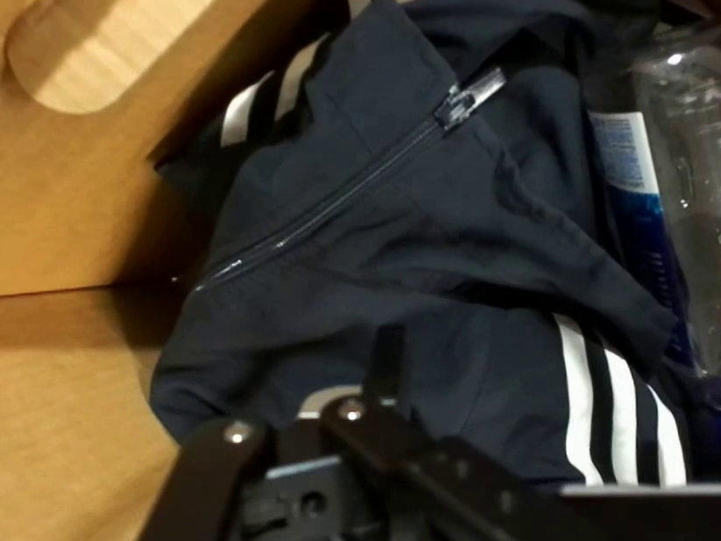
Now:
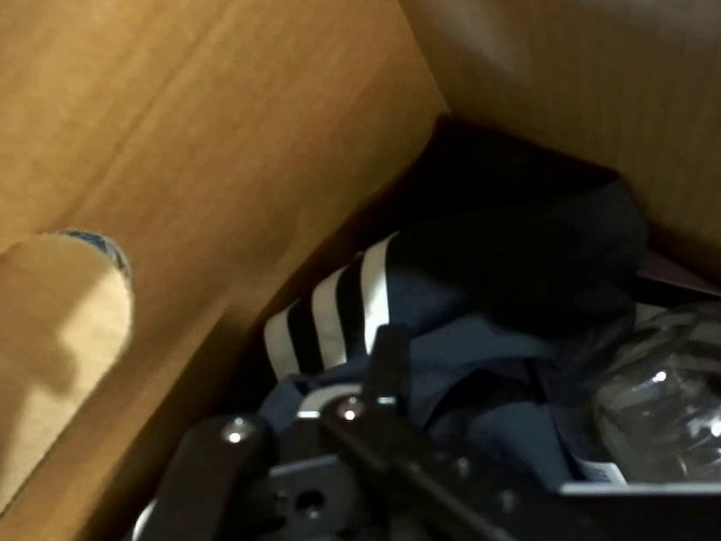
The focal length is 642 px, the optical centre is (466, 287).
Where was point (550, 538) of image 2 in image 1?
on the gripper
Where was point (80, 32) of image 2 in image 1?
out of view
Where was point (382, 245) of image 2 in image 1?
out of view
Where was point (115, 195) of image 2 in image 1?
out of view
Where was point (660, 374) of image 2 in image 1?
[674, 49]
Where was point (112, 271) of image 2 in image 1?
out of view
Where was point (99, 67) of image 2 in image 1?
out of view
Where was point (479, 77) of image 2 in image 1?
out of view
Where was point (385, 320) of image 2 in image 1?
out of view
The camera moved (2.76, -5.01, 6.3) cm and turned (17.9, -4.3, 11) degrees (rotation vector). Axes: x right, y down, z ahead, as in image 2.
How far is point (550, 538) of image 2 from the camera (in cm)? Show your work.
Match in image 1: it moves with the camera, so can't triangulate
Depth by eye ~ 7.8 cm
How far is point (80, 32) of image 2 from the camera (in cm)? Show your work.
Match in image 1: out of view, so can't triangulate
Depth by eye ~ 11.8 cm
